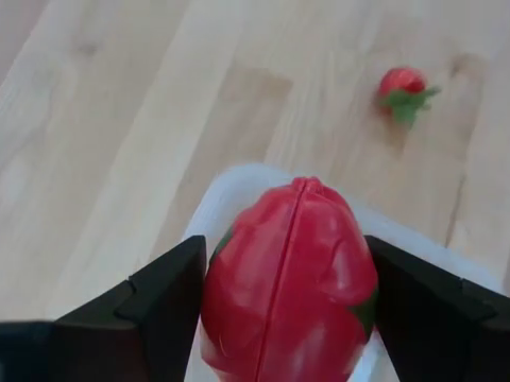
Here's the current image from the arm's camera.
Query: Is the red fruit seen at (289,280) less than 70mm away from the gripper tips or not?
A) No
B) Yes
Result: B
